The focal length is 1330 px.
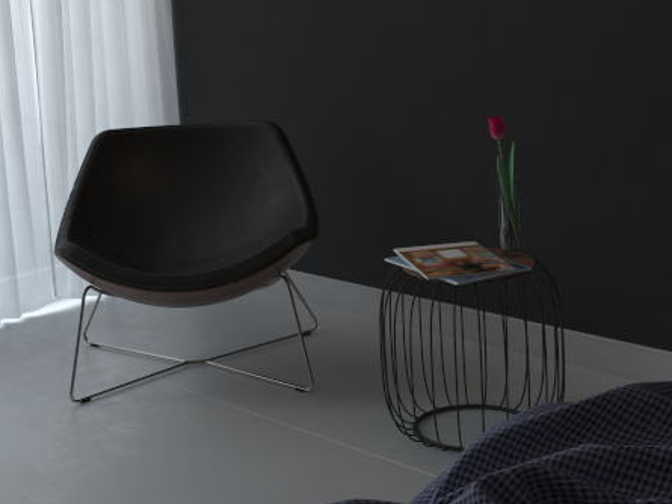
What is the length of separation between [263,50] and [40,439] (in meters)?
1.70

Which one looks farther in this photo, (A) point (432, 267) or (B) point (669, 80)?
(B) point (669, 80)

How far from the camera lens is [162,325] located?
450 cm

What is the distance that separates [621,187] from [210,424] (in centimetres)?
128

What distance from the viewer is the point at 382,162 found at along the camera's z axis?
14.2ft

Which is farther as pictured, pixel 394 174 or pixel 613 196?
pixel 394 174

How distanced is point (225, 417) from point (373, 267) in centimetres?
99

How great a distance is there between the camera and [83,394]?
3.86 m

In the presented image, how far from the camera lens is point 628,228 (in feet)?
12.3

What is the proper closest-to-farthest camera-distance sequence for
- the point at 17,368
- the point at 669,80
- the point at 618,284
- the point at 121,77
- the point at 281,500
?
the point at 281,500
the point at 669,80
the point at 618,284
the point at 17,368
the point at 121,77

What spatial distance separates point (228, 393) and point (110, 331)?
30.6 inches

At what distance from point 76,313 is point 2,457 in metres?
1.31

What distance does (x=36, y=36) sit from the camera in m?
4.51

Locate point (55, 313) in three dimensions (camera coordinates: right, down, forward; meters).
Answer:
(-0.99, 0.22, 4.70)

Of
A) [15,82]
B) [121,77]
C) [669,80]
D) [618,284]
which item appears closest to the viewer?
[669,80]

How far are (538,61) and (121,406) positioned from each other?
5.00 ft

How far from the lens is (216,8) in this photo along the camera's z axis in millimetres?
4741

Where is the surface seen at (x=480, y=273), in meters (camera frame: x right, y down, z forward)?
(0.34, 0.05, 3.26)

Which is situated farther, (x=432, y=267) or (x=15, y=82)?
(x=15, y=82)

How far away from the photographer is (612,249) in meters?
3.79

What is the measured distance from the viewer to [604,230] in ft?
12.4

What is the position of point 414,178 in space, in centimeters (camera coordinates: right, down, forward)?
(24, -23, 424)

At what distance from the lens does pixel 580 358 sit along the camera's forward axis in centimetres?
394
